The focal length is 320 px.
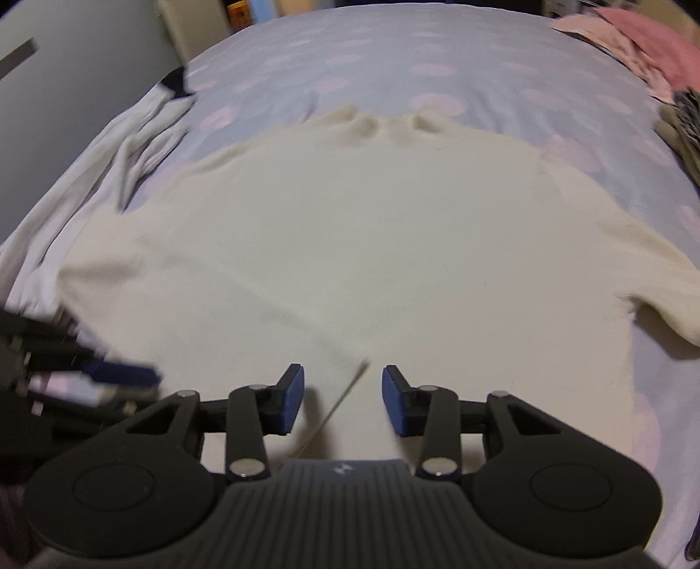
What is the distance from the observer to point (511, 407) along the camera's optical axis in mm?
82

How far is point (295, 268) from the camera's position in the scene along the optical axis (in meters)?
0.233

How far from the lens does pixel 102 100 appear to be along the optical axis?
3.833 ft

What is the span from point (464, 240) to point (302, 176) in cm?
16.1

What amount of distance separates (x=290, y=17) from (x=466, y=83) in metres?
1.176

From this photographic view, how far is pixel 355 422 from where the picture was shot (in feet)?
0.560

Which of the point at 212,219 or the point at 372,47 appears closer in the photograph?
the point at 212,219

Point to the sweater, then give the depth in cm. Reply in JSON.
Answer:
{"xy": [350, 241], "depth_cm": 23.9}

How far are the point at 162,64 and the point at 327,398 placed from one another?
87.52 inches

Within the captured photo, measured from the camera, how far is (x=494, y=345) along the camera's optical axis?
0.180m

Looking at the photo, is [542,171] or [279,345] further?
[542,171]

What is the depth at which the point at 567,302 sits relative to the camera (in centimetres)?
18.4

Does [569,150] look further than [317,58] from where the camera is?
No

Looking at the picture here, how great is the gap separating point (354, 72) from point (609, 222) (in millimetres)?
437

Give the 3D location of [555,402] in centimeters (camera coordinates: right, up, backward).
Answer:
(12.3, -6.3, -15.3)

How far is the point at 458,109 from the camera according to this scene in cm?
33.2

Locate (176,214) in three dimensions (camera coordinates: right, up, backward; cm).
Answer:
(-17.4, 8.4, -30.0)

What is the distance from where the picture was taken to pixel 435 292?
20.5 centimetres
